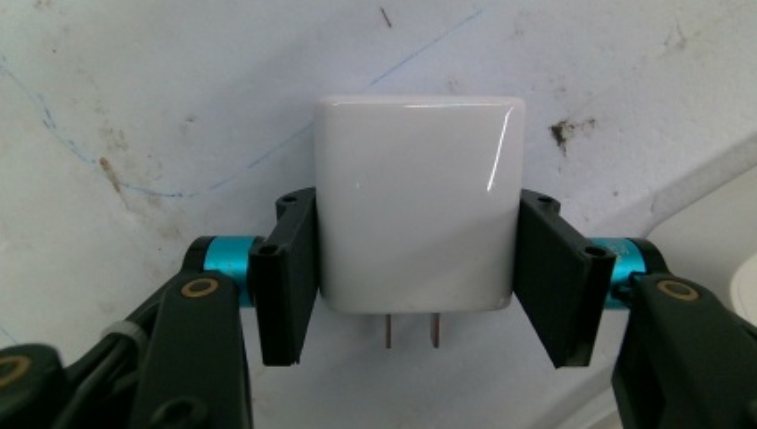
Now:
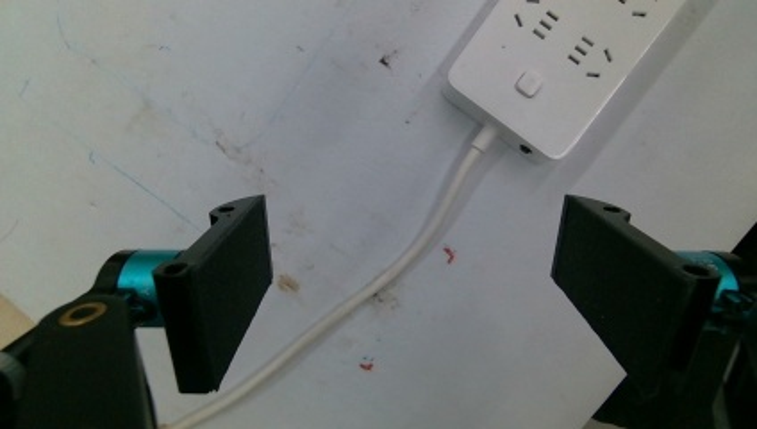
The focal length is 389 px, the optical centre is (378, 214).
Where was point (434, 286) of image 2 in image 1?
out of view
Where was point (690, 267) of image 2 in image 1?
on the gripper
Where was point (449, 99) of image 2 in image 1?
hidden
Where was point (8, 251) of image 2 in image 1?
out of view
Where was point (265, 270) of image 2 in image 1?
on the gripper
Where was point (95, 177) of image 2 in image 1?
out of view
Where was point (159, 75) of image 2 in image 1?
out of view
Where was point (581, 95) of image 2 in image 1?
out of view
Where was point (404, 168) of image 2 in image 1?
[501, 355]
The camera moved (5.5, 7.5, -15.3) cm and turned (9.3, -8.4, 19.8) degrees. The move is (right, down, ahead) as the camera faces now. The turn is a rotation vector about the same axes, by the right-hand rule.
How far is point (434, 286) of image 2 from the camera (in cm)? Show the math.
Match in image 1: out of view, so can't triangulate
Depth ≈ 26.4 cm
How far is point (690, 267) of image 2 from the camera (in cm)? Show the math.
Match in image 1: it moves with the camera, so can't triangulate
Depth ≈ 7.1 cm
